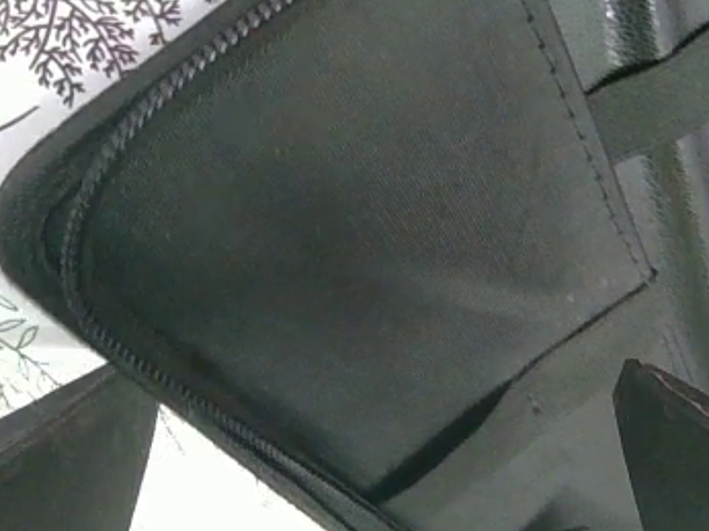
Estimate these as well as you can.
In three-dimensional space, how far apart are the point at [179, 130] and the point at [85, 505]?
Around 57 mm.
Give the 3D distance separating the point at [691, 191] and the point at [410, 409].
Straight line: 72 mm.
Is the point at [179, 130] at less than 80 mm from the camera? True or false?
False
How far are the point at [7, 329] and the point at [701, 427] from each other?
Close to 120 mm.
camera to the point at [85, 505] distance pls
I'd say 117 mm.
